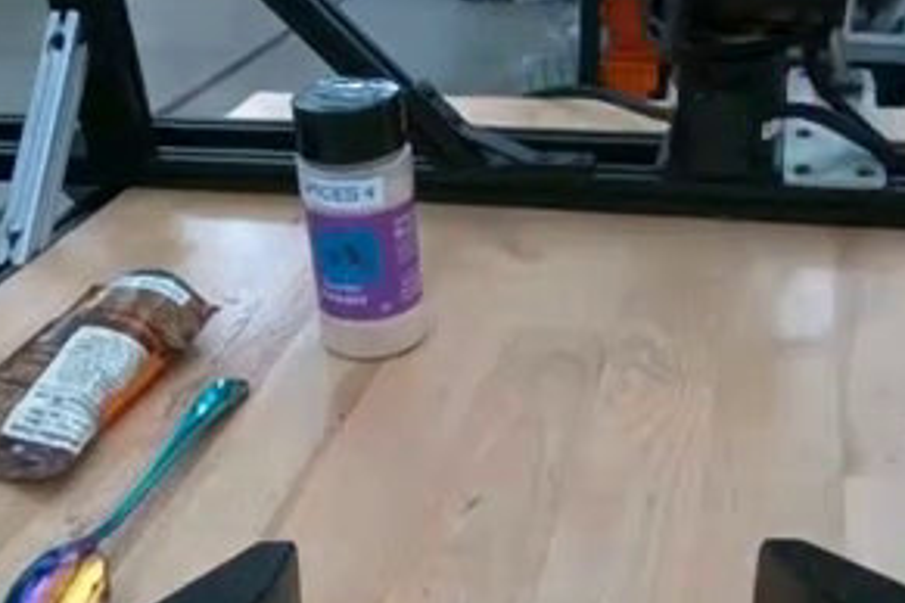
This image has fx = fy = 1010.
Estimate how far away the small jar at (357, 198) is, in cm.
42.0
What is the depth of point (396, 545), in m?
0.343
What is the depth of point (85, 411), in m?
0.400
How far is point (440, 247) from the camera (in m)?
0.535
